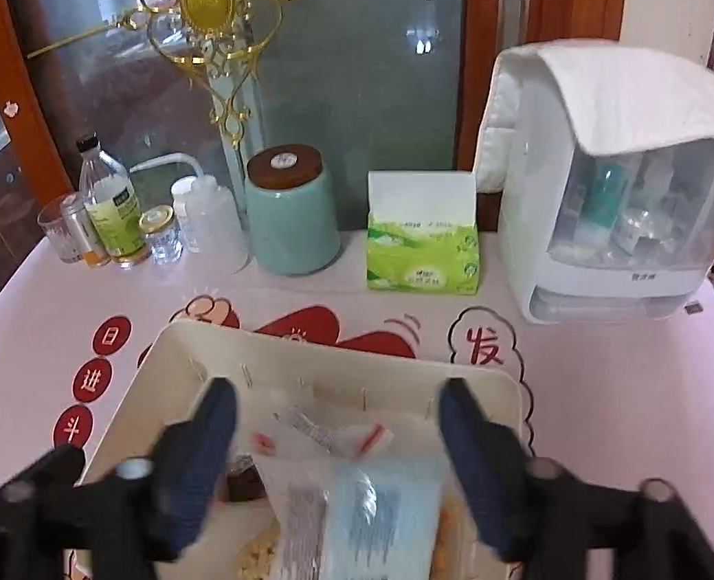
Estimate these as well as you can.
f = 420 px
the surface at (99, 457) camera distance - 10.5 inches
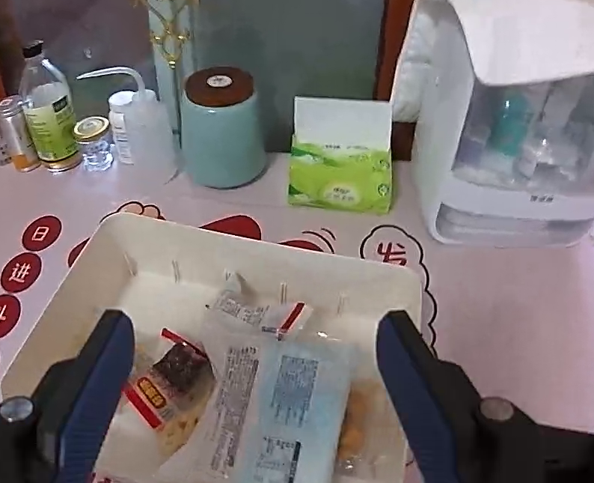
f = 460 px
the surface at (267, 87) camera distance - 24.6 inches
